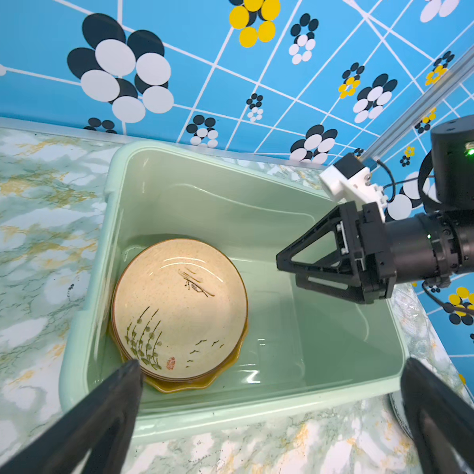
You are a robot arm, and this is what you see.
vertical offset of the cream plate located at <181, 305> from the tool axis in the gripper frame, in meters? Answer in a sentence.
Move 0.182 metres down.
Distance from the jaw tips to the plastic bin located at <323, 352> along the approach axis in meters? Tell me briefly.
Close to 0.239 metres.
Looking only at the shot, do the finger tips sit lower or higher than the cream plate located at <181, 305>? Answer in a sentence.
In the shot, the finger tips appear lower than the cream plate located at <181, 305>.
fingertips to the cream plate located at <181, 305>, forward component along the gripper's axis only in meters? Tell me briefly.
About 0.228 metres along the axis.
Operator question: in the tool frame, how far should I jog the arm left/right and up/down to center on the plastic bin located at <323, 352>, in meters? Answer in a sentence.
It's 0.095 metres right and 0.291 metres down.
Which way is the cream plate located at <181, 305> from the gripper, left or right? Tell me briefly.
Easy: left.
